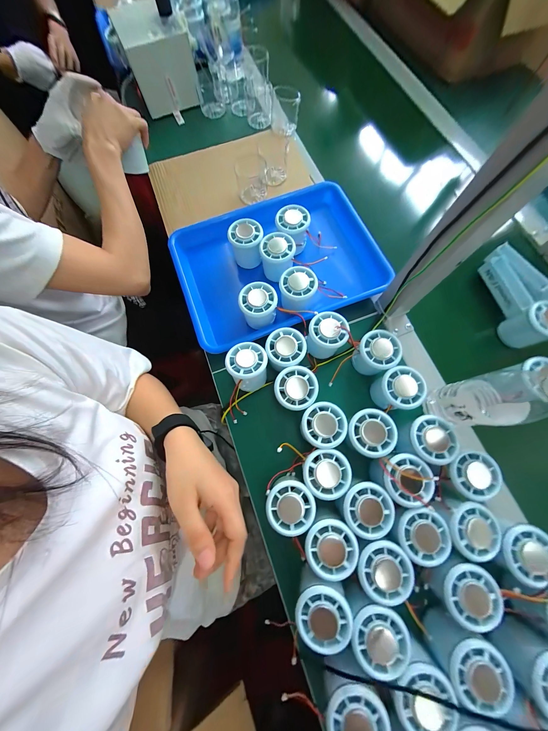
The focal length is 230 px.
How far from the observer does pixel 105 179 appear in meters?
0.361

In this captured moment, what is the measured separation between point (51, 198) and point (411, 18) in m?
1.280

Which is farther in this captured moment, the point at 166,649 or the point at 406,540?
the point at 166,649

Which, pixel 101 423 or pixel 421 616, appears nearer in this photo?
pixel 101 423

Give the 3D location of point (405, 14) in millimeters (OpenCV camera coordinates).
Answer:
(392, -1047, 689)

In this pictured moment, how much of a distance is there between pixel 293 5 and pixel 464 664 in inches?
67.20

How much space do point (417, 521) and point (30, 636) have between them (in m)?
0.335

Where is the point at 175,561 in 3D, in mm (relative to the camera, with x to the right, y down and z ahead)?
(-113, 225, 264)

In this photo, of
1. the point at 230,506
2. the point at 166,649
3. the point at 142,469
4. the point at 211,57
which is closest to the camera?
the point at 230,506

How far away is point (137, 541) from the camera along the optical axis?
0.222 metres

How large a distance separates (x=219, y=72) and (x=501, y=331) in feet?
2.632

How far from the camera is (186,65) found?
0.429m

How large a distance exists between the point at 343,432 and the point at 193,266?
1.334ft

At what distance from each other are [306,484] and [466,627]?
20.6cm

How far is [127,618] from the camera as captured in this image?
0.185 m

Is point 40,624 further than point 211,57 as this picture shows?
No

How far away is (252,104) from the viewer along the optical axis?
0.515 meters

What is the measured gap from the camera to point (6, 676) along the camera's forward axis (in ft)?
0.401

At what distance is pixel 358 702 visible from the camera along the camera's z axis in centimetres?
22.2

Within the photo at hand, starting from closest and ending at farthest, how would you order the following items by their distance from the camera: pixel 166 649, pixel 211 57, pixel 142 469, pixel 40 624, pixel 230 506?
pixel 40 624, pixel 230 506, pixel 142 469, pixel 166 649, pixel 211 57

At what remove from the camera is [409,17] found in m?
0.695

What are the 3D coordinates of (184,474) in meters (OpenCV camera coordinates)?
(-0.095, 0.116, 0.245)

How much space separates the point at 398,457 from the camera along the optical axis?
0.927 ft
